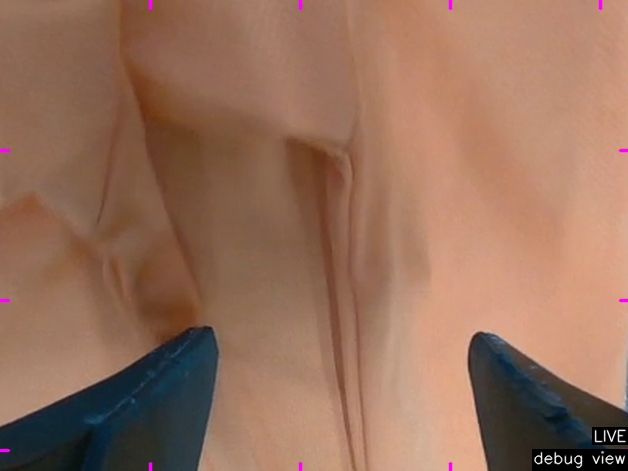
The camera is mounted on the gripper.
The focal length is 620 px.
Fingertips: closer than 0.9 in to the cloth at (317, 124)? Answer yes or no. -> No
